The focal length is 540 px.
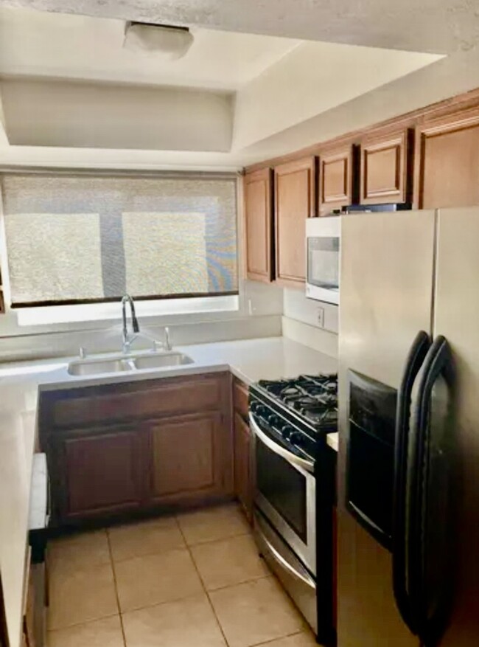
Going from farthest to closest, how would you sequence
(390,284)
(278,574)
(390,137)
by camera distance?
(278,574) → (390,137) → (390,284)

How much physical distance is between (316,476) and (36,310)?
222 centimetres

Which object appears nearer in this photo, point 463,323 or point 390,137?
point 463,323

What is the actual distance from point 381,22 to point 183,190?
2550 millimetres

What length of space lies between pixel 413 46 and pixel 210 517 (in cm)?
273

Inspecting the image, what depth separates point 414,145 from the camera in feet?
6.50

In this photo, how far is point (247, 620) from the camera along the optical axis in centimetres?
238

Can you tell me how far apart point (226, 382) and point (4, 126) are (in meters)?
1.75

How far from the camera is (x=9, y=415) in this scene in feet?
7.97

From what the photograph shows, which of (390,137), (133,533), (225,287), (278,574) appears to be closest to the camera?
(390,137)

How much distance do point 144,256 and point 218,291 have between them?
23.0 inches

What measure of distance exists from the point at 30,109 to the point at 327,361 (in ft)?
6.86

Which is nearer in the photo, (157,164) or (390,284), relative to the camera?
(390,284)

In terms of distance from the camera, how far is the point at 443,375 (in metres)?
1.21

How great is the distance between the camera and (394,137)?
6.74ft

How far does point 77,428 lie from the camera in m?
2.93

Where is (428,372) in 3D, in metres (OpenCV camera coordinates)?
(0.42, 0.11, 1.19)

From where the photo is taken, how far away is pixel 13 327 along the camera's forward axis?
132 inches

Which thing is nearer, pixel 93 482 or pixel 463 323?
pixel 463 323

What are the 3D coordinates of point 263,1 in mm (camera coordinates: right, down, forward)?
(46, -623, 1035)

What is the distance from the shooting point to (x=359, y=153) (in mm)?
2311

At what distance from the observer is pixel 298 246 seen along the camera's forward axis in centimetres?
294

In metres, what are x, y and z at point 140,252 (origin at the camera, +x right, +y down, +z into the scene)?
(-0.66, -0.47, 3.57)
